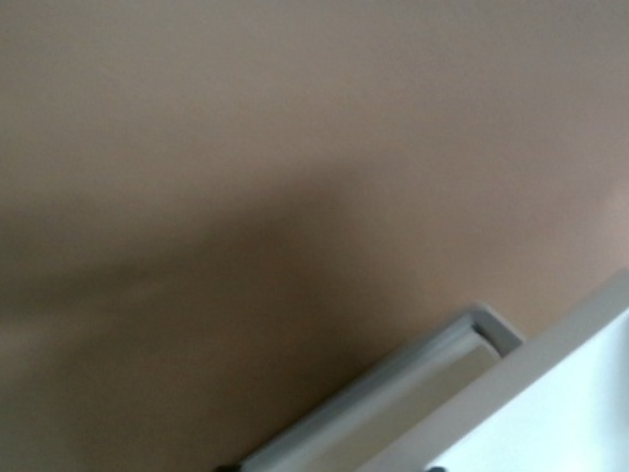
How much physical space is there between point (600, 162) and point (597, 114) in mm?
40

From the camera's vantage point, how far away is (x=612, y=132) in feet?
1.157

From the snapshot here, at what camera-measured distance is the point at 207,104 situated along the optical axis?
0.767 feet

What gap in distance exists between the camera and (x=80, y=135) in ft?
0.721

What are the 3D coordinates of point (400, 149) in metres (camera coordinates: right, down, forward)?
(0.044, -0.043, 0.287)

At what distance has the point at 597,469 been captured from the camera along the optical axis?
242 mm

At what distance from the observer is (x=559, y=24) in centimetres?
28.9

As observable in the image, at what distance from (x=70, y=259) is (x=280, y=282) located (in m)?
0.101

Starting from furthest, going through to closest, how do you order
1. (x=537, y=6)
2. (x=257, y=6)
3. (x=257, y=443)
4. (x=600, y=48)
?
1. (x=257, y=443)
2. (x=600, y=48)
3. (x=537, y=6)
4. (x=257, y=6)

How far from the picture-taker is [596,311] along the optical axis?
0.173 m

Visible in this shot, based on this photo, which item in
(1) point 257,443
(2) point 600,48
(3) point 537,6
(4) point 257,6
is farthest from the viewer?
(1) point 257,443

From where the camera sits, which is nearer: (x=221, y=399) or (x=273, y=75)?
(x=273, y=75)

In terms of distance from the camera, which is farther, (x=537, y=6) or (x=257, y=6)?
(x=537, y=6)

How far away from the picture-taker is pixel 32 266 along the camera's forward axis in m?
0.238

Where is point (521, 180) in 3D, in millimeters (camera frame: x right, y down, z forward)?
(127, -34, 339)

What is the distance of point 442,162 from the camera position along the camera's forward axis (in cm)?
30.5

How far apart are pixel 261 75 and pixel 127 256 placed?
0.096m

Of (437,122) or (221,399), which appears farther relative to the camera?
(221,399)

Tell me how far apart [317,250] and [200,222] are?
0.066m

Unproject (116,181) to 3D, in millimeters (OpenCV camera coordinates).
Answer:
(-78, -21, 234)

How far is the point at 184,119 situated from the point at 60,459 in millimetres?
192

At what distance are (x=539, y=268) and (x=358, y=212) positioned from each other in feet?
0.580

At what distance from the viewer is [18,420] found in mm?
273
